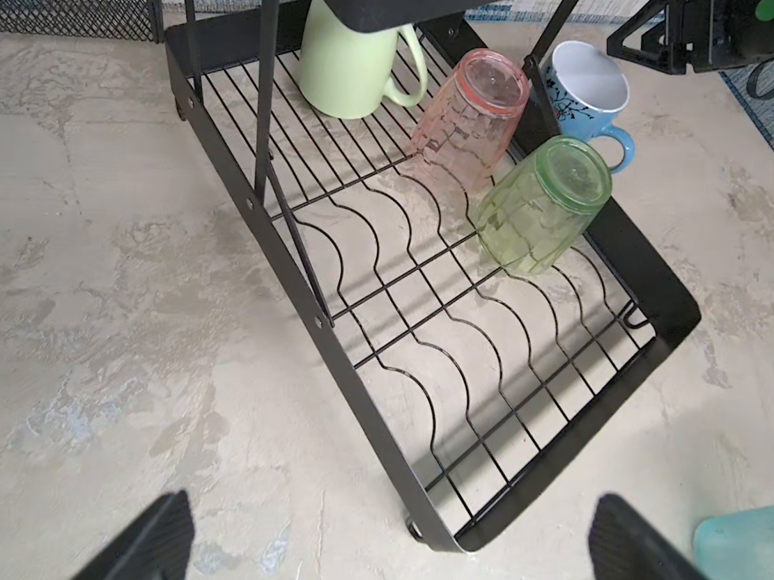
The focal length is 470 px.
Does nudging the pink tumbler seen at (465, 132) toward the right edge of the picture mean closing in on the light blue mug sideways?
yes
If you reflected this image in a mirror held along its side edge, would the reflection show the pink tumbler seen at (465, 132) to the left or right of the light blue mug?
right
Reading the image from its top edge downward, does the light blue mug come after the green tumbler seen at (538, 207)?
no
